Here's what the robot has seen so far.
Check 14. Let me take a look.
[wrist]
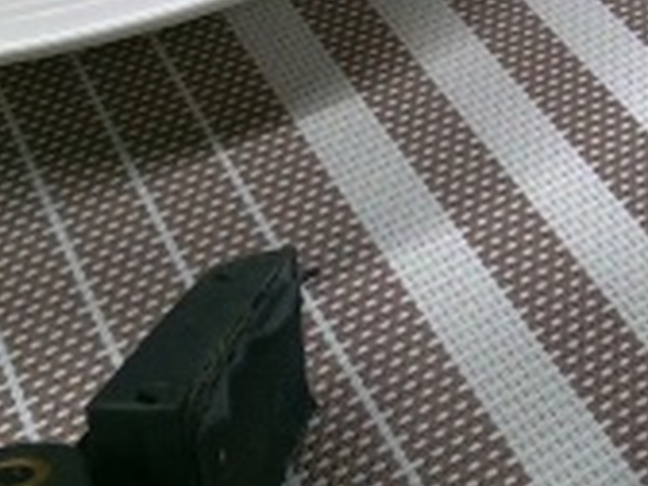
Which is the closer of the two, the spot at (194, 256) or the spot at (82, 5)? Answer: the spot at (82, 5)
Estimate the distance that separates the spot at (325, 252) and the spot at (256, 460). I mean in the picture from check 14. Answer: 4.6 cm
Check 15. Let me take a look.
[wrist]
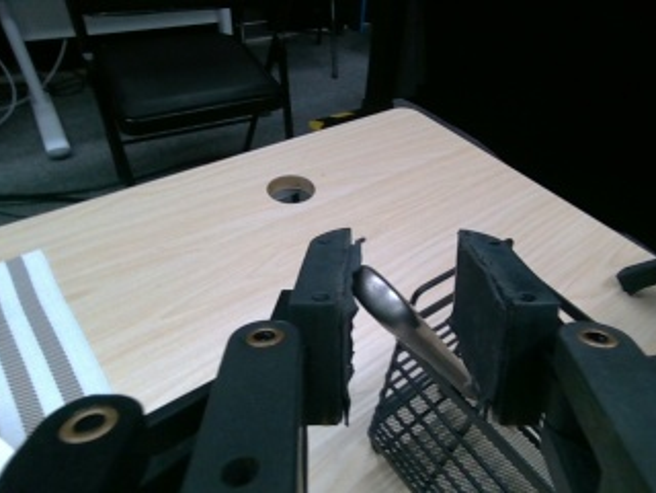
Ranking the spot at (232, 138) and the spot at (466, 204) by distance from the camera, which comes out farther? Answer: the spot at (232, 138)
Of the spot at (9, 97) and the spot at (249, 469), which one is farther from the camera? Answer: the spot at (9, 97)
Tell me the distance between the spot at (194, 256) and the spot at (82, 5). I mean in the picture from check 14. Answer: 3.7 cm
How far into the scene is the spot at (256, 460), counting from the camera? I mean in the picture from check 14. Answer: 8.0 cm
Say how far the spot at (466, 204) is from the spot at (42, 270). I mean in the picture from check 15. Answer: 39.0 cm
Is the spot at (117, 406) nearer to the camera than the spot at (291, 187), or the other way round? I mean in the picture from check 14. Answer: the spot at (117, 406)
